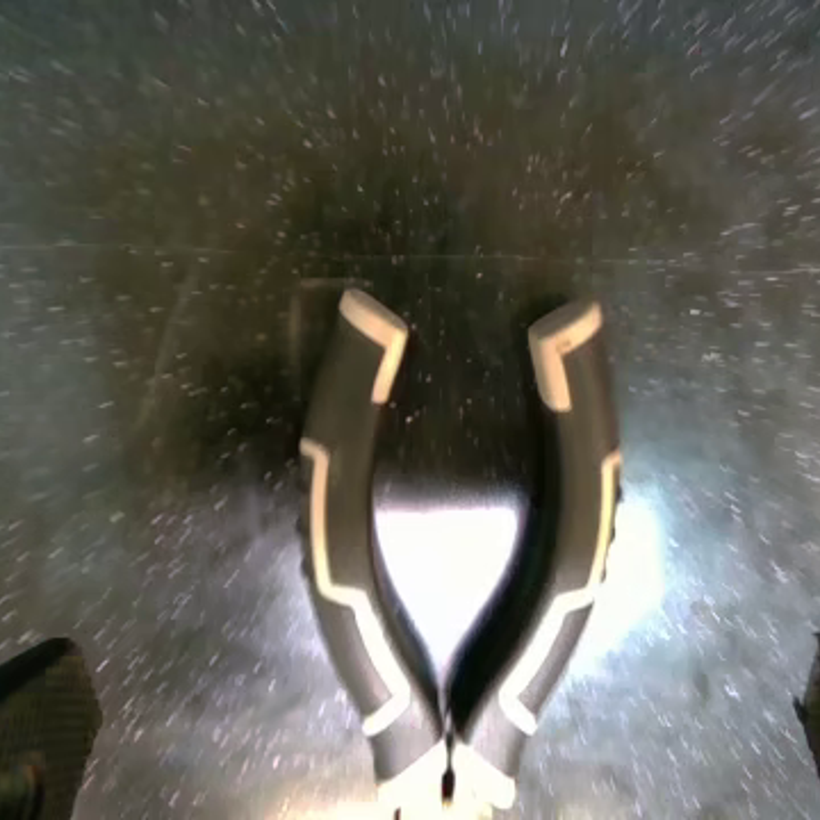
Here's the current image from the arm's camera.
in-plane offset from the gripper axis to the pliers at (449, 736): 0.1 in right / 1.9 in down.
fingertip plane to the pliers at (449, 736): 1.3 in.
